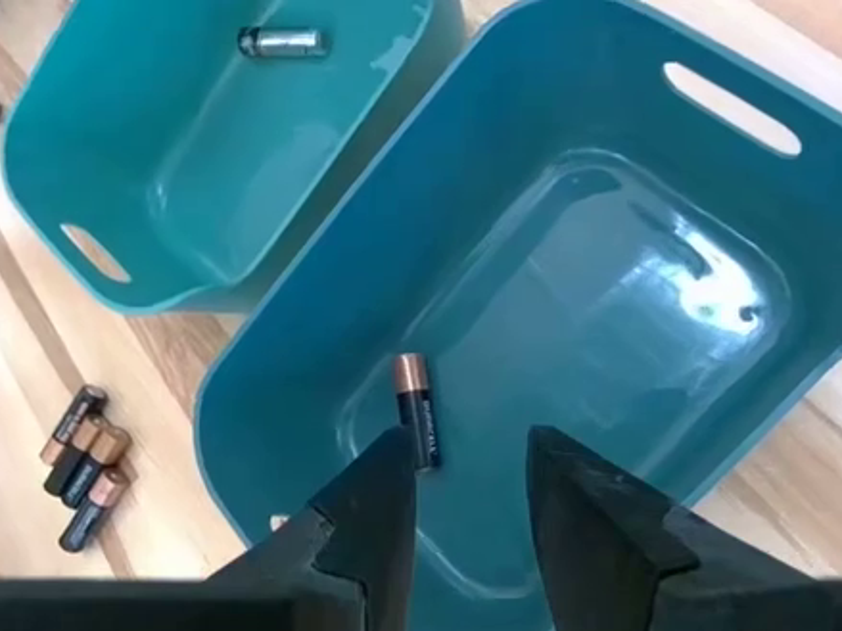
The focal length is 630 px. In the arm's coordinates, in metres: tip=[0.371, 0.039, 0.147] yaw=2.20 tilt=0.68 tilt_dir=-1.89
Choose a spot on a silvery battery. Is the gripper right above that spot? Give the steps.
Silvery battery: at (280, 39)
Going straight down, the gripper lands at: (600, 463)
Gap right in the image ~ -0.142 m
Gap up in the image ~ 0.213 m
Image right, in the arm's axes = (cos(yaw), sin(yaw)) = (cos(2.20), sin(2.20)) = (-0.589, 0.808)
Image up, in the arm's axes = (-sin(yaw), cos(yaw)) = (-0.808, -0.589)
Move = gap right * image right + gap up * image up = -0.142 * (-0.589, 0.808) + 0.213 * (-0.808, -0.589) = (-0.088, -0.240) m
Target = tip + move = (0.371, 0.039) + (-0.088, -0.240) = (0.283, -0.201) m
Distance to move = sqrt((-0.088)**2 + (-0.240)**2) = 0.256 m
Lined up (within 0.02 m)? 0.256 >= 0.02, so no
